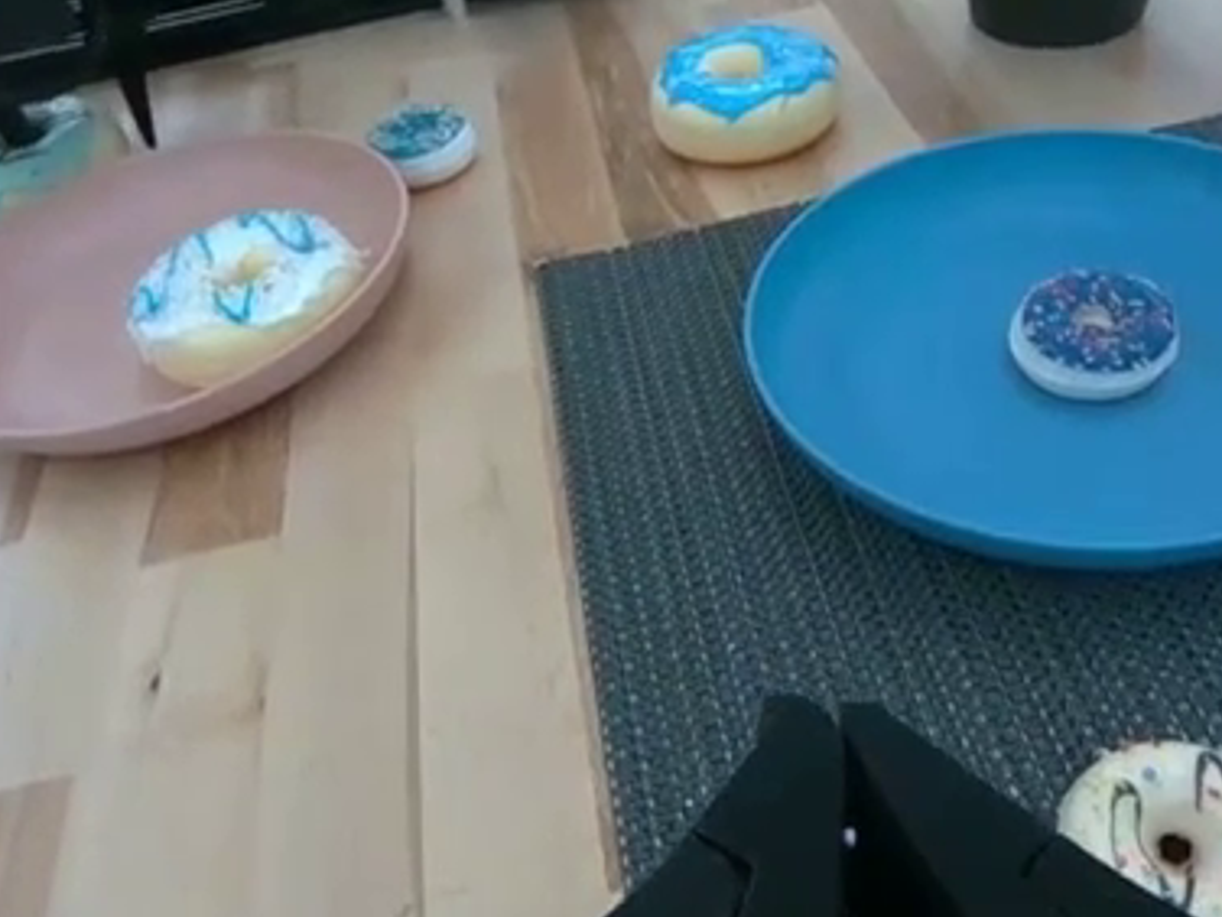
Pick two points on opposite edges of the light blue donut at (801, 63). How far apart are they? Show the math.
Physical span ≈ 7.0 cm
Opposite edges: (666, 96), (818, 39)
Span in pixels = √((818 - 666)² + (96 - 39)²) = 162 px
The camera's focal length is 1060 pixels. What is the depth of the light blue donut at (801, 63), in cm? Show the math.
Depth = focal length × physical span / span in pixels = 1060 × 7.0 / 162 = 45.8 cm
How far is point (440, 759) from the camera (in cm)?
27.1
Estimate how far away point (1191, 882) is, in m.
0.215
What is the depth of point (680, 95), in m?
0.438
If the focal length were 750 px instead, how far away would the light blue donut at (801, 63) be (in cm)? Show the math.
Depth = focal length × physical span / span in pixels = 750 × 7.0 / 162 = 32.4 cm
